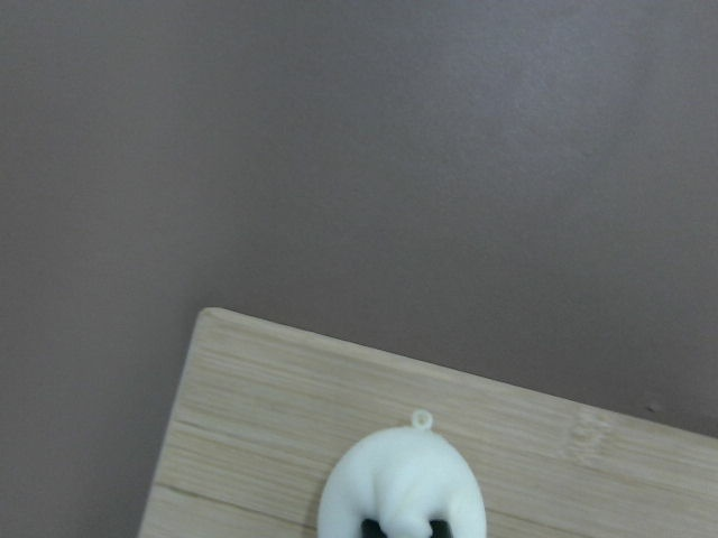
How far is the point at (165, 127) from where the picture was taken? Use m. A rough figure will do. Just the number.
0.21

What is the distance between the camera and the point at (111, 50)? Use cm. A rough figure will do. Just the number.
21

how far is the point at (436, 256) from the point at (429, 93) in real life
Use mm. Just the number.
66

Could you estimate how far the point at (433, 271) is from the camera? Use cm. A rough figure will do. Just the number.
20

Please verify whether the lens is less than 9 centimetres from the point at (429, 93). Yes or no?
No.

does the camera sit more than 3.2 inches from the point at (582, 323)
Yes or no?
Yes.

